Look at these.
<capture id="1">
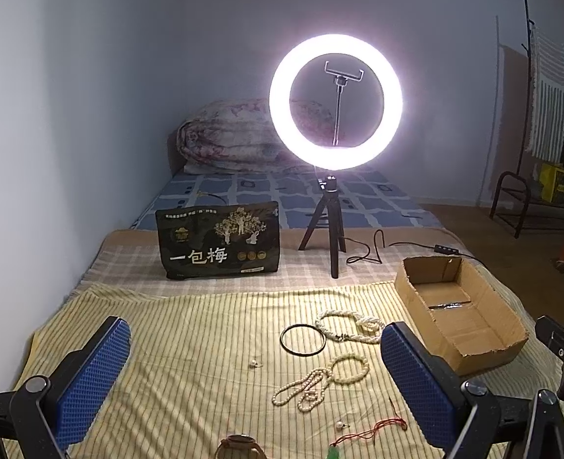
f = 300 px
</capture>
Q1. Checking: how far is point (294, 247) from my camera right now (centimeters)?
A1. 72.4 centimetres

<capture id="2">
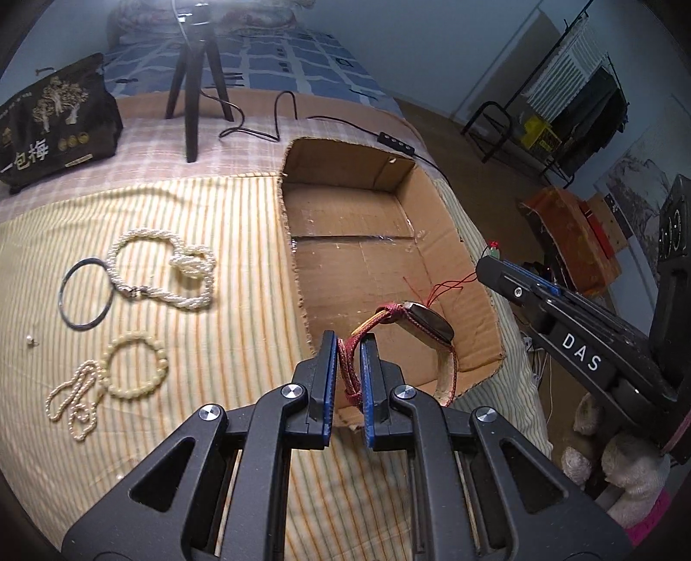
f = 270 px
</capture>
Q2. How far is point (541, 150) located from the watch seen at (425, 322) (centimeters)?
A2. 231.8 centimetres

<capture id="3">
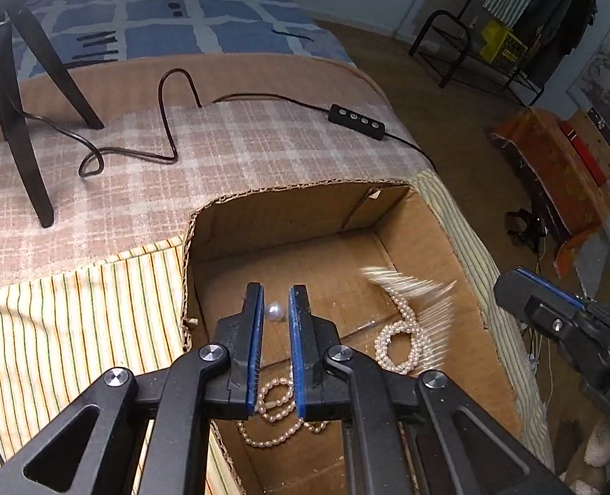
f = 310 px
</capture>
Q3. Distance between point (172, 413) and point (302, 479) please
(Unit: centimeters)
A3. 15.2 centimetres

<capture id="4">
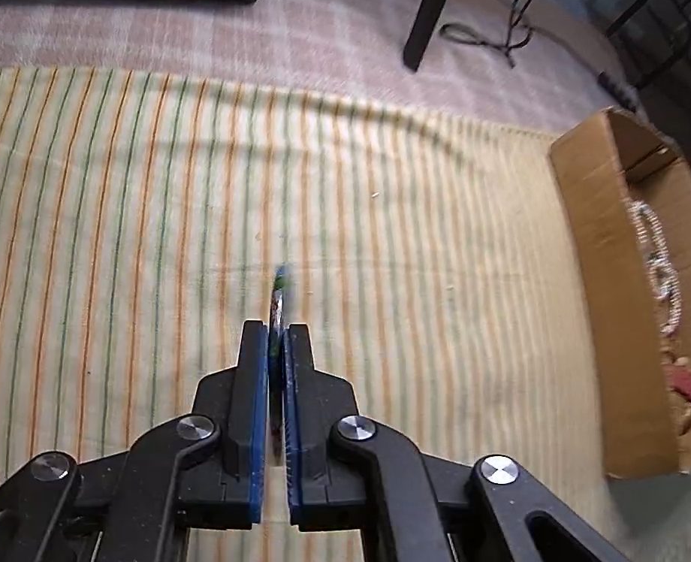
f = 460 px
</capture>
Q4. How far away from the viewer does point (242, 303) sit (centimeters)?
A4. 19.3 centimetres

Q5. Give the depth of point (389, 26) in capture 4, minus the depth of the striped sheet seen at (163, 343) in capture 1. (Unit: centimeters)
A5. -10.9 centimetres

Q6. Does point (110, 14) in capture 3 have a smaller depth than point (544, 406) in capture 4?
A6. no

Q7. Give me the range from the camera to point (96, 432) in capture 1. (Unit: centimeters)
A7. 26.0 centimetres

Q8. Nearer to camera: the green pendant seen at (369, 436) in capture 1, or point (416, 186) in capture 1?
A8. the green pendant seen at (369, 436) in capture 1

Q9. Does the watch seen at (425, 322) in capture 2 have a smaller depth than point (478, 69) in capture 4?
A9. yes

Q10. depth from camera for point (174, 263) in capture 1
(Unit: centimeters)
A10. 56.4 centimetres

